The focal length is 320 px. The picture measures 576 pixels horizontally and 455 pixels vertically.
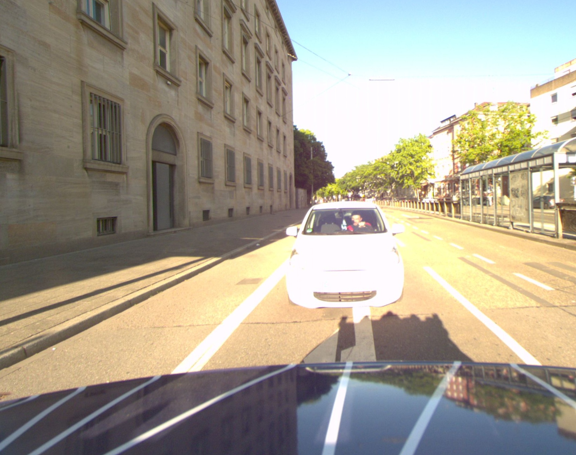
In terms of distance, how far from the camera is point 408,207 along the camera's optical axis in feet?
104

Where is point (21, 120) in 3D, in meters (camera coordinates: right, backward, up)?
(-5.87, -8.42, 2.49)

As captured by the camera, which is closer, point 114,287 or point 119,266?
point 114,287

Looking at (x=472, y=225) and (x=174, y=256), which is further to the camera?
(x=472, y=225)

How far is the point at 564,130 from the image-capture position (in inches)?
1242

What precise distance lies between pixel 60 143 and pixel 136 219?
11.5ft

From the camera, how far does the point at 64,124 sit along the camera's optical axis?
373 inches

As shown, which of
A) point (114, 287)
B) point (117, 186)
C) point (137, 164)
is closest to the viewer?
point (114, 287)

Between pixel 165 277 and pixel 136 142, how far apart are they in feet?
21.8

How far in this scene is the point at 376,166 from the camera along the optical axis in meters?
76.1

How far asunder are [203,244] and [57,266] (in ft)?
13.4

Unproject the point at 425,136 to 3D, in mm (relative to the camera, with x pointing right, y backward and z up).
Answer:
(29169, -62098, 19100)

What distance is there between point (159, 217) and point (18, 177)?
575 centimetres

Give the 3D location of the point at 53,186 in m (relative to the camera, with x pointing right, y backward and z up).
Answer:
(-5.68, -9.27, 1.08)

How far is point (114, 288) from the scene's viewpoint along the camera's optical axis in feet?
22.3

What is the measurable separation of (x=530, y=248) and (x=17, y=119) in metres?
13.3

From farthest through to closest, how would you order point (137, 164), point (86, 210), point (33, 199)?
point (137, 164) → point (86, 210) → point (33, 199)

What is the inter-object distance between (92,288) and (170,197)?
8.74 meters

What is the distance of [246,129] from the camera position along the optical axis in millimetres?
22907

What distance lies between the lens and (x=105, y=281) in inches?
288

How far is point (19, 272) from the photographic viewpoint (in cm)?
822

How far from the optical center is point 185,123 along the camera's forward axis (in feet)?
50.1

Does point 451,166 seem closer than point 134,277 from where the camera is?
No
